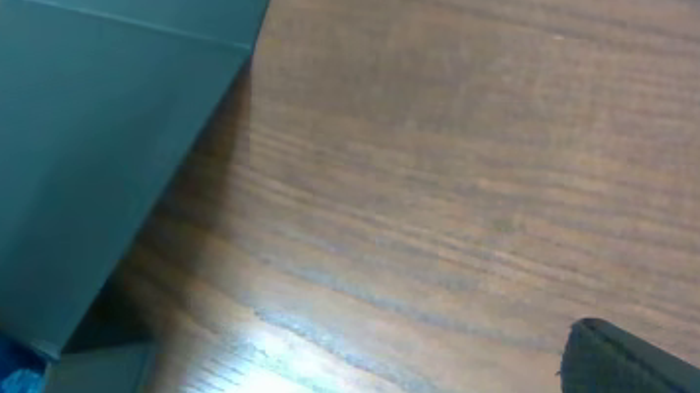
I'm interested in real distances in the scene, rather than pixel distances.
Kindly provide the distance between the spot at pixel 187,193 and the spot at pixel 364,0.
14.0 cm

Estimate the distance that separates the spot at pixel 445,154 and the spot at pixel 506,93.
3.9 cm

how far away is the spot at pixel 187,193 from the camera in this shot
34.3 cm

Please report the distance between the lens and the spot at pixel 506,93.
30.6 cm

